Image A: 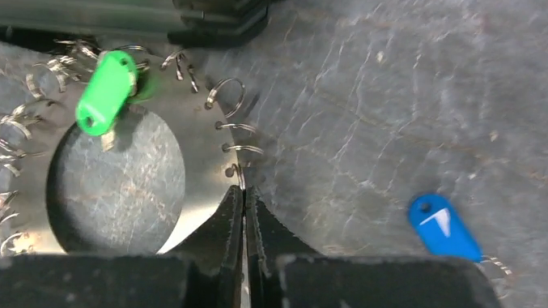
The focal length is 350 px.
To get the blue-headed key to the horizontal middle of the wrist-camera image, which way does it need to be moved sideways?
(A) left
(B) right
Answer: A
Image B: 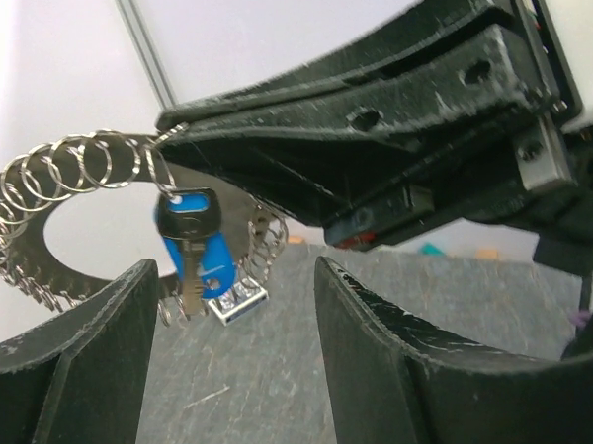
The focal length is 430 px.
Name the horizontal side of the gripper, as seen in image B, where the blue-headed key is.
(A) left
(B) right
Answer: A
